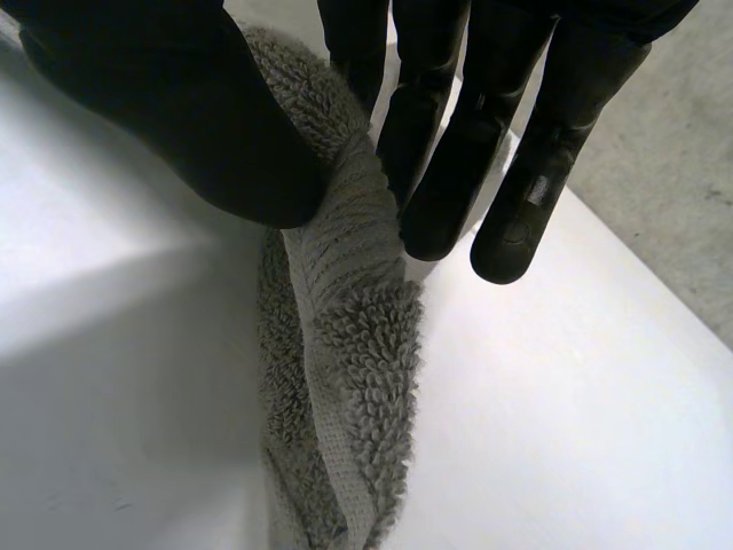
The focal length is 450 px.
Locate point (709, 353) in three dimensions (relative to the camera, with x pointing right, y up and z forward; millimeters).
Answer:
(410, -97, 527)

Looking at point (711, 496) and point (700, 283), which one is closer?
point (711, 496)

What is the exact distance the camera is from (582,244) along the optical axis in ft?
1.720

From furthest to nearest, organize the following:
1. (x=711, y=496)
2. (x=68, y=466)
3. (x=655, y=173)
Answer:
1. (x=655, y=173)
2. (x=711, y=496)
3. (x=68, y=466)

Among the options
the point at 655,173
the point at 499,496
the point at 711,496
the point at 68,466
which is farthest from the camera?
the point at 655,173

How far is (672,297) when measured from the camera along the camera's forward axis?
0.567 m

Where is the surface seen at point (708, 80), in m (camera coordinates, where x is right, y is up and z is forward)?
(0.382, 0.211, 0.494)

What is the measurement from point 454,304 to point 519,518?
15.4cm

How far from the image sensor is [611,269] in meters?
0.526

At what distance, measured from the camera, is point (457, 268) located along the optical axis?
387mm

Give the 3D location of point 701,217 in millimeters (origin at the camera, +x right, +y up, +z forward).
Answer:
(407, 65, 537)

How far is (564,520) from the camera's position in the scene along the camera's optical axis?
30.0cm

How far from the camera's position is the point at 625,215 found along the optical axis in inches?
22.79

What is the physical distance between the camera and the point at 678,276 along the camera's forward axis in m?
0.569

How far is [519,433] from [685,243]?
1.307ft

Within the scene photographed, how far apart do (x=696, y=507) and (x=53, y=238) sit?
502 mm

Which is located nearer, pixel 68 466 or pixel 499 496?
pixel 68 466

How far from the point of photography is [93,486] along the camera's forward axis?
18.1cm

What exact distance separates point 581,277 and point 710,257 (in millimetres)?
202

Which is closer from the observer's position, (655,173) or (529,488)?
(529,488)

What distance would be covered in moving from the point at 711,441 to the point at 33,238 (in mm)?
570

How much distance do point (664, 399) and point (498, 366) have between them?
0.211 metres

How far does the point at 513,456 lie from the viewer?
309mm
